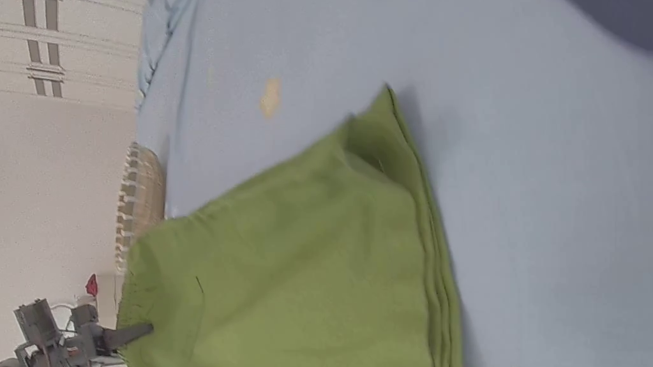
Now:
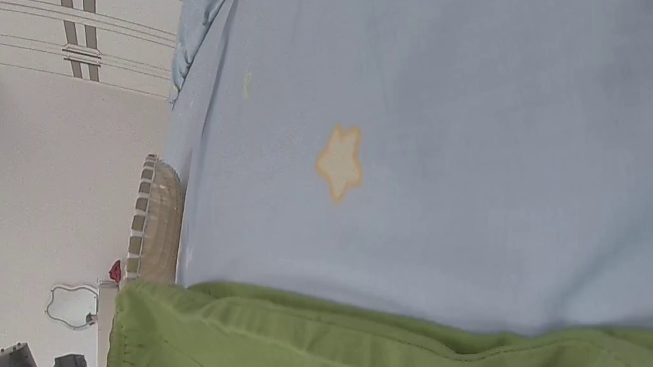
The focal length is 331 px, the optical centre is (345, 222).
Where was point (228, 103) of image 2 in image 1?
[197, 89]
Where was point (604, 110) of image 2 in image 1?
[352, 39]
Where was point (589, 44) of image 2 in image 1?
[351, 16]
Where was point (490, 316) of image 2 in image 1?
[323, 129]
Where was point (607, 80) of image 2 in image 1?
[354, 28]
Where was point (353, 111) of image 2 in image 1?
[273, 70]
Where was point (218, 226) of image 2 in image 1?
[197, 174]
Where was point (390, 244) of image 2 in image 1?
[289, 123]
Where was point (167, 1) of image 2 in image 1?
[126, 15]
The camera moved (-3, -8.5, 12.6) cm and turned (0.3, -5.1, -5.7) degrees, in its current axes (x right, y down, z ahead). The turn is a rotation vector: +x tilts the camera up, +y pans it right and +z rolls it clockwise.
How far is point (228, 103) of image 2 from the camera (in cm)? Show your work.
In image 1: (197, 89)
Lens distortion: too large to triangulate
Depth by eye ≈ 36.3 cm
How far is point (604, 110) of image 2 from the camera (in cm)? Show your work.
In image 1: (352, 39)
Lens distortion: too large to triangulate
Depth by eye ≈ 6.5 cm
